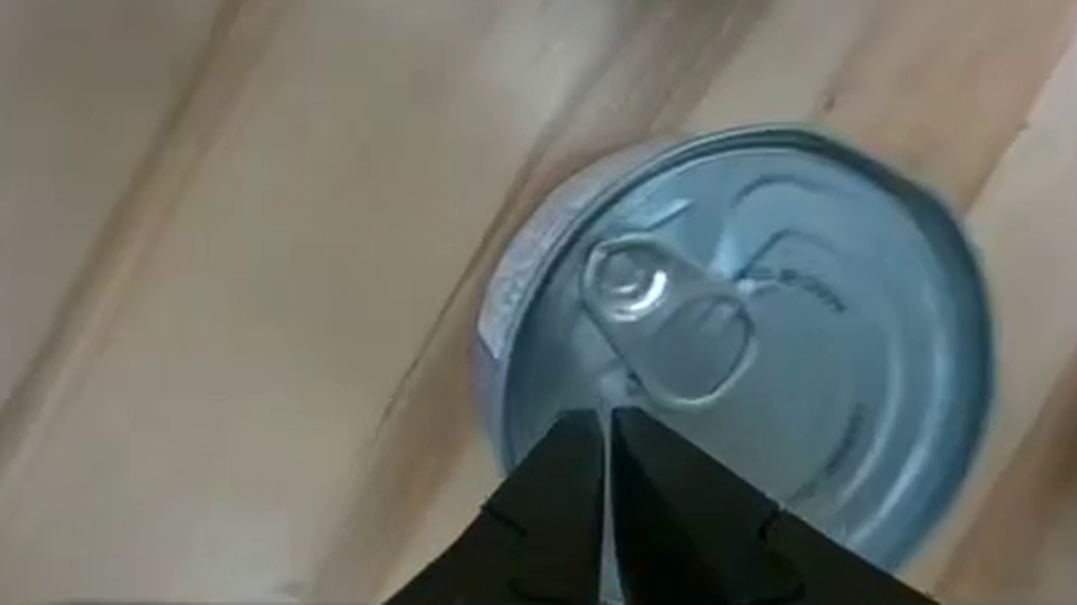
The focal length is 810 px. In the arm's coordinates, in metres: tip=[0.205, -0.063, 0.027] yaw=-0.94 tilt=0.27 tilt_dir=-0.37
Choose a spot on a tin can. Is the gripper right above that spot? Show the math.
Tin can: pixel (739, 364)
Going straight down, the gripper lands at: (573, 394)
Error right in the picture ≈ 0.027 m
Error up in the picture ≈ 0.004 m
Picture right, in the arm's axes = (cos(yaw), sin(yaw)) = (cos(-0.94), sin(-0.94)) = (0.590, -0.808)
Picture up, in the arm's axes = (-sin(yaw), cos(yaw)) = (0.808, 0.590)
Move = error right × picture right + error up × picture up = 0.027 × (0.590, -0.808) + 0.004 × (0.808, 0.590) = (0.019, -0.019) m
Target = tip + move = (0.205, -0.063) + (0.019, -0.019) = (0.224, -0.082) m
Distance to move = √(0.019² + (-0.019)²) = 0.027 m
Lined up (within 0.02 m)? 0.027 ≥ 0.02, so no
